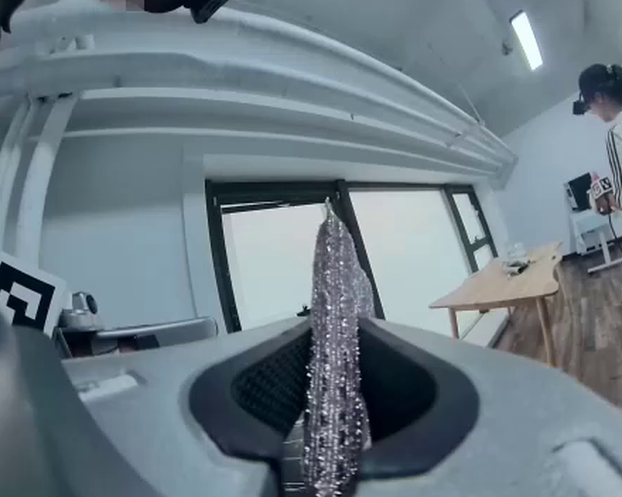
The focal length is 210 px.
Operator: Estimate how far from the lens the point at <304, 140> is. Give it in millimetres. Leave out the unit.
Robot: 1146
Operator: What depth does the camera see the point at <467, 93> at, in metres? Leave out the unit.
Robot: 2.374
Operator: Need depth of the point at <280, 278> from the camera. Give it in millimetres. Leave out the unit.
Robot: 1300
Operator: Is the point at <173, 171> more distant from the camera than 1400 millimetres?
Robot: no
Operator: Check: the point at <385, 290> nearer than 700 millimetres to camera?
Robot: no
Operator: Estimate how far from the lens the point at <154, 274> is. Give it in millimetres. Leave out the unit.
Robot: 727
